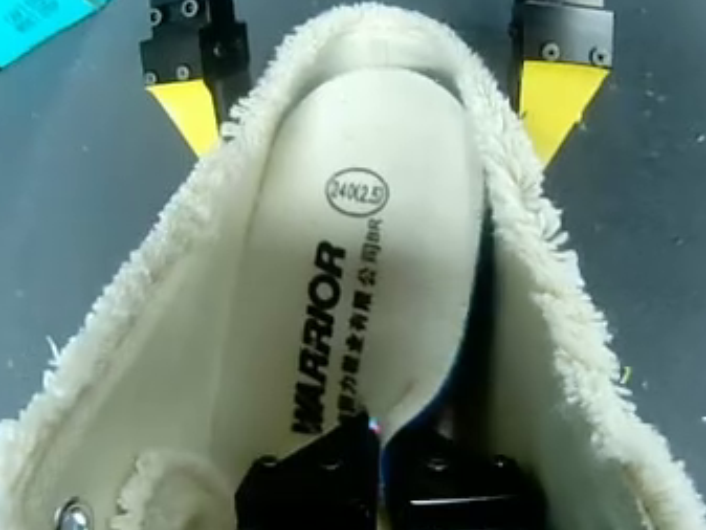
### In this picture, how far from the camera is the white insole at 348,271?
~0.099 m

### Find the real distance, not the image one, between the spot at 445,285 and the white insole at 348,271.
~0.022 m

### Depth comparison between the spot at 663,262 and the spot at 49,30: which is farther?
The spot at 49,30

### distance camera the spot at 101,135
~0.187 m

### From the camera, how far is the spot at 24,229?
~0.194 m

